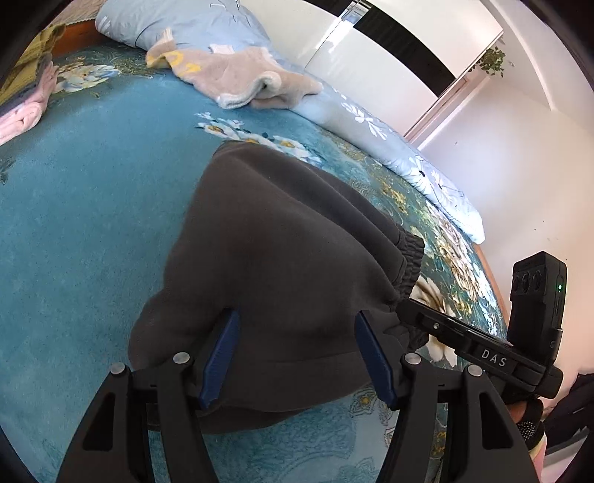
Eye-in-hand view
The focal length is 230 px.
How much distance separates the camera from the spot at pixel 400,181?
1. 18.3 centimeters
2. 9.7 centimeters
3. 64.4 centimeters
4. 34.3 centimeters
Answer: 3.
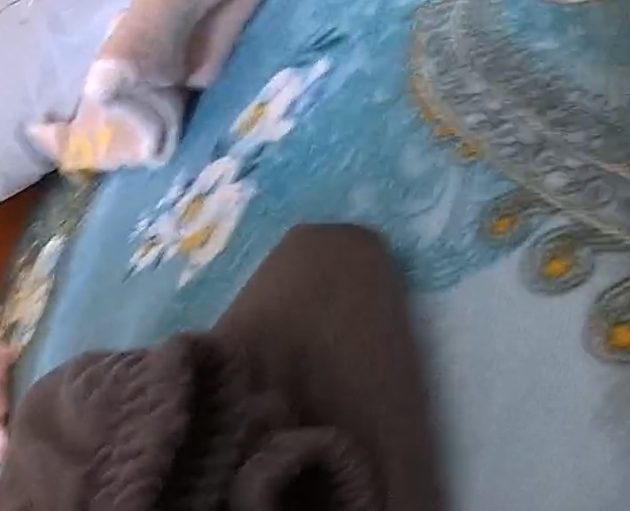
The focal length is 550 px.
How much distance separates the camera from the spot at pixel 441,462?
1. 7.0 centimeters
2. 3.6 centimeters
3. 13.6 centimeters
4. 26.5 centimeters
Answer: 3.
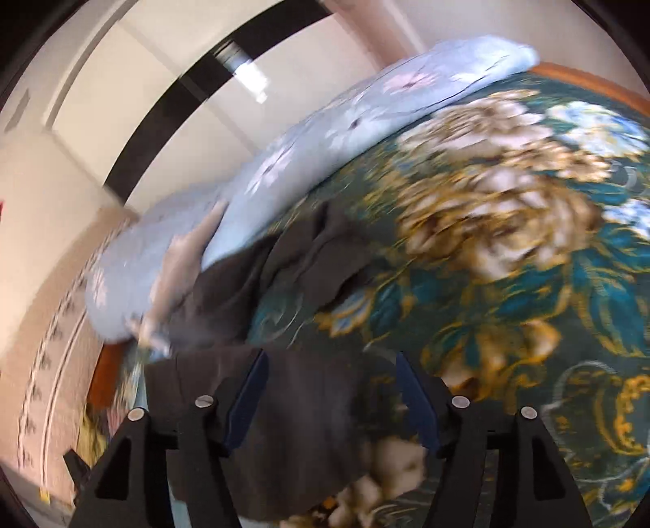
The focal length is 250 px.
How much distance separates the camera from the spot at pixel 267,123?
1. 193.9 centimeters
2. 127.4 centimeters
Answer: 2.
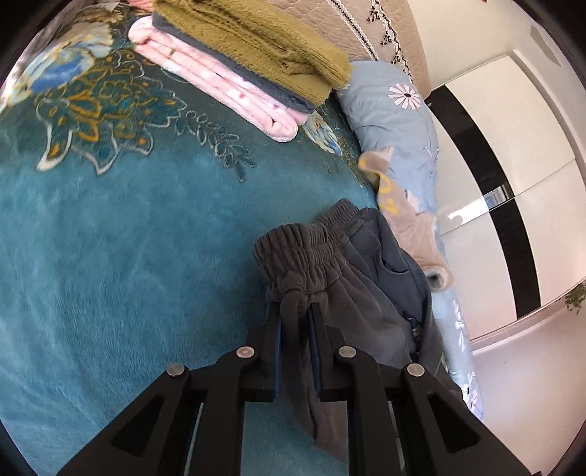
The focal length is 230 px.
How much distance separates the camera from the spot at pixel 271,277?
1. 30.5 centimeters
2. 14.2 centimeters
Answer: 2.
